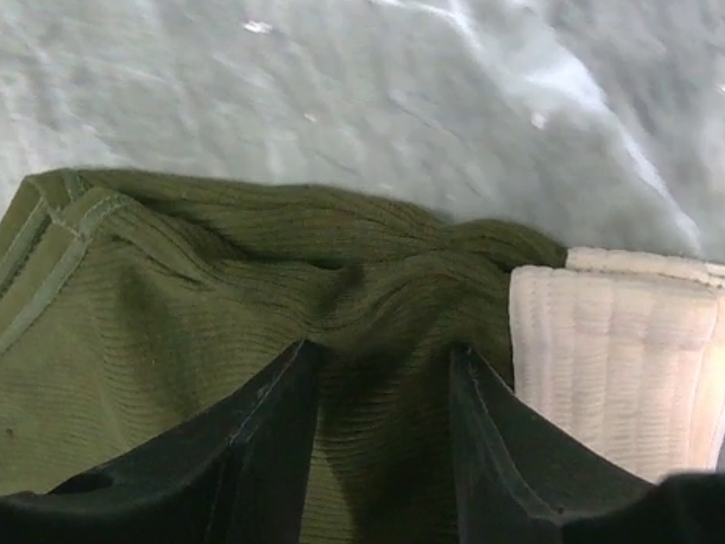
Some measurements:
> How far off is the spot at (293,511) from whoever took this picture in inches? No need to be exact. Leave out the unit.
5
> Please tell me the depth of the spot at (478,118) as seen from the camera. Report lengths in inches. No need to be exact. Leave out the unit.
5
> does the spot at (675,367) exceed 3 inches in distance from the camera
Yes.
> Find the distance between the spot at (260,536) and the camera. Report lengths in inches. No need to be exact. Leave out the unit.
4
> How far is the spot at (136,145) from where the picture was taken in inches? No need to be exact. Leave out the unit.
6
